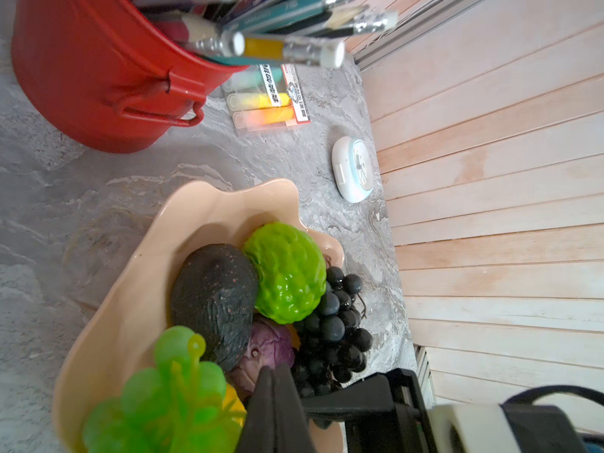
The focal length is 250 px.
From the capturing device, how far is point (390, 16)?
0.401ft

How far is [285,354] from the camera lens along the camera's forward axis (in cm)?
20.9

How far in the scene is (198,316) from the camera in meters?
0.154

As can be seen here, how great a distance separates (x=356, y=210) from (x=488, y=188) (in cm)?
32.4

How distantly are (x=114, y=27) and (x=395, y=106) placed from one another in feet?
2.186

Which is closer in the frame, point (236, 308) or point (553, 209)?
point (236, 308)

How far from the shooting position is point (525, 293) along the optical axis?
614 mm

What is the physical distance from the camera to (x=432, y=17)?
0.558m

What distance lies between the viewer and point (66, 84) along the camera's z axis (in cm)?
11.5

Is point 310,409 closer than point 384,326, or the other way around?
point 310,409

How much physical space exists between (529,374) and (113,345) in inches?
33.81

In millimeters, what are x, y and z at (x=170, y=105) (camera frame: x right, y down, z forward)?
(-69, -59, 126)

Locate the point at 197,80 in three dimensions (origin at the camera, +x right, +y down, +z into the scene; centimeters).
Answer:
(-4.9, -6.3, 11.4)

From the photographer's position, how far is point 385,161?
27.33 inches

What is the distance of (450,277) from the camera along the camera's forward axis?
68.1 centimetres

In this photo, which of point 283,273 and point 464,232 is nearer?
point 283,273

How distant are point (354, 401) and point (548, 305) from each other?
0.646 m

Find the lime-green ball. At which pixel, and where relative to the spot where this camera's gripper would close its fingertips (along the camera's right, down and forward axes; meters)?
(285,273), offset (-0.002, -0.021, 0.092)
